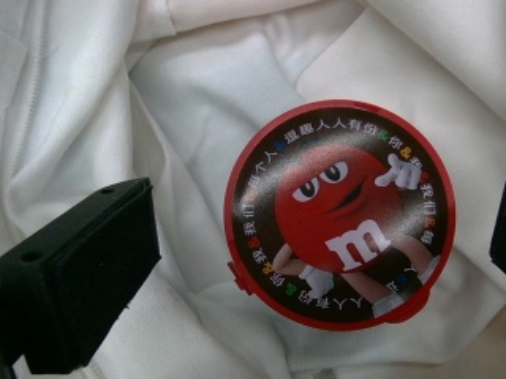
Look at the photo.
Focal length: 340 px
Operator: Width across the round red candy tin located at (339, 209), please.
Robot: It measures about 6.3 centimeters.
